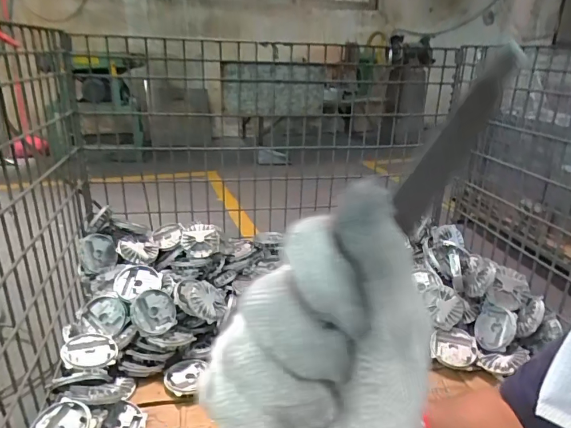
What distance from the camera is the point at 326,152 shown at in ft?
4.610

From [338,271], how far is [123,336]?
0.957 metres

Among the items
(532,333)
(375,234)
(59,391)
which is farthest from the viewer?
(532,333)

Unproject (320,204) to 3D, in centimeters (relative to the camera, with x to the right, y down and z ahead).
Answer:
(12.1, -3.2, 143.4)

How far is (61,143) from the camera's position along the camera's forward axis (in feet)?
3.847

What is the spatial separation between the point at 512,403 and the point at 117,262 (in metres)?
1.074

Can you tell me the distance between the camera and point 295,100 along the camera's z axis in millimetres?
1526

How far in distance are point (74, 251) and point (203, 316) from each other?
0.423 m

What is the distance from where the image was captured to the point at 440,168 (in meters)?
0.199

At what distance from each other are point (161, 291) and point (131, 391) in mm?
244

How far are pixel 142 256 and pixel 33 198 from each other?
0.360m

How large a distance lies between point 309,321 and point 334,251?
3.0 centimetres

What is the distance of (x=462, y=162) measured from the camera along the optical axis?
203 millimetres

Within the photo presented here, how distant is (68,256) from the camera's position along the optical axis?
3.639 ft

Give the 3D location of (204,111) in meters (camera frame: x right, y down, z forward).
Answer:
(-0.347, -0.440, 1.789)

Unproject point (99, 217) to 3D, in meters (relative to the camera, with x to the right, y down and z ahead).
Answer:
(-0.547, 0.009, 1.230)

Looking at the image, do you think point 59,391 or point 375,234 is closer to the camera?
point 375,234

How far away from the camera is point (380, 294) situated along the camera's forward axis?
0.174 meters

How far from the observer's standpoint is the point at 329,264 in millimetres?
167

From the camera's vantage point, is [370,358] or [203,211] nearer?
[370,358]

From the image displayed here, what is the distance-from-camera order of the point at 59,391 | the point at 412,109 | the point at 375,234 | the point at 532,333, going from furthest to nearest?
1. the point at 412,109
2. the point at 532,333
3. the point at 59,391
4. the point at 375,234

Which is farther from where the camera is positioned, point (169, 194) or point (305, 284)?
point (169, 194)

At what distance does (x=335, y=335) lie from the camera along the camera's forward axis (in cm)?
17.2
